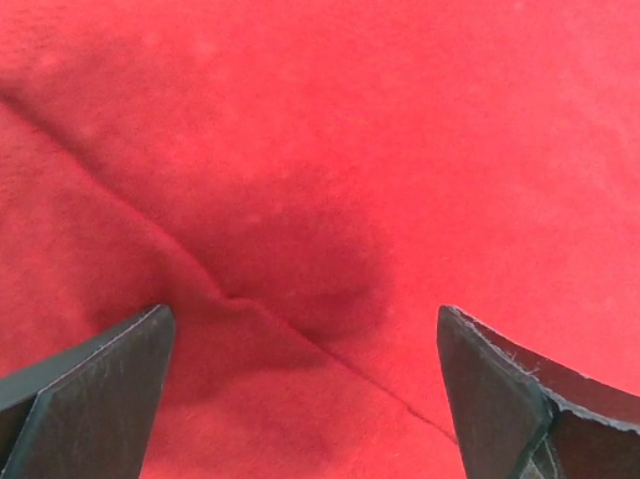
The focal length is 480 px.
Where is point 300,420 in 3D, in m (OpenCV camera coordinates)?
(-0.007, 0.066, 0.176)

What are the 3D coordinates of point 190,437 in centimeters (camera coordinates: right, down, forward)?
(-4.5, 6.8, 16.6)

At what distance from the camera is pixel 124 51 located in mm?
135

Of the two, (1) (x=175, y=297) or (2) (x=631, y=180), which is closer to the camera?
(1) (x=175, y=297)

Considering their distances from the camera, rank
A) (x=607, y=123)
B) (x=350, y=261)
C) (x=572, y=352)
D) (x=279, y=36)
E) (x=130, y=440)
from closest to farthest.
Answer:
(x=130, y=440), (x=279, y=36), (x=350, y=261), (x=607, y=123), (x=572, y=352)

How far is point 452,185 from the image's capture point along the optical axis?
0.175m

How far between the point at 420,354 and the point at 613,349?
104 millimetres

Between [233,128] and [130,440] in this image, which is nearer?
[130,440]

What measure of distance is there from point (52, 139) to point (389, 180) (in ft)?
0.342

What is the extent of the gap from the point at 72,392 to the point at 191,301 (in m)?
0.066

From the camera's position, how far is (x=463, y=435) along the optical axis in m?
0.121

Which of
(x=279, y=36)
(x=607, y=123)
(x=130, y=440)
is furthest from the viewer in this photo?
(x=607, y=123)

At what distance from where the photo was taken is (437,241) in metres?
0.179

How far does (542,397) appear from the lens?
0.260 ft

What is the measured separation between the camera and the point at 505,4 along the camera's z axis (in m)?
0.166

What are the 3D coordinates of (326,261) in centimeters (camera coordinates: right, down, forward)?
(0.2, 0.8, 16.7)

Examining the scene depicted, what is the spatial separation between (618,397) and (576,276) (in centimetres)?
13.9

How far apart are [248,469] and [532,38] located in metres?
0.188

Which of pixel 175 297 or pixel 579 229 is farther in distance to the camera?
pixel 579 229

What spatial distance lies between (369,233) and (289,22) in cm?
7.3

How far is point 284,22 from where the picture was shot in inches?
5.73

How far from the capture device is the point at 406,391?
0.190 m

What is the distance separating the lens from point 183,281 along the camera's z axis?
0.152 metres
